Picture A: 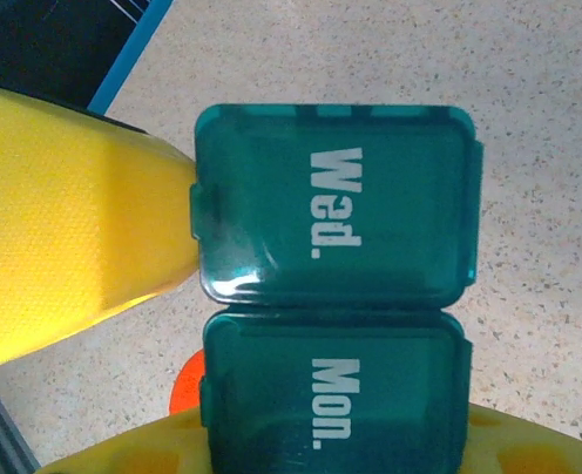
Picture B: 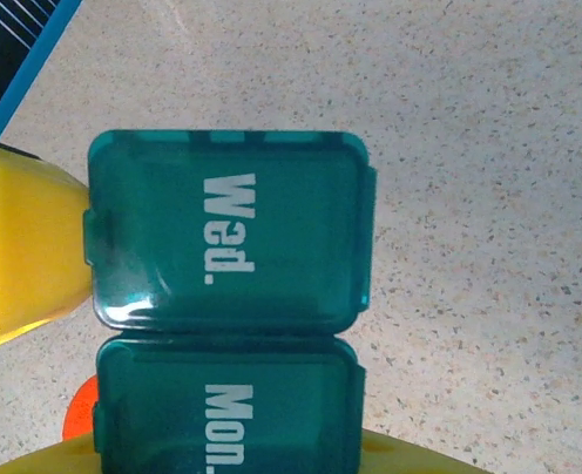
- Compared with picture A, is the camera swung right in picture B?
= yes
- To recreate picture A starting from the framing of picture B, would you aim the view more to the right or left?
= left
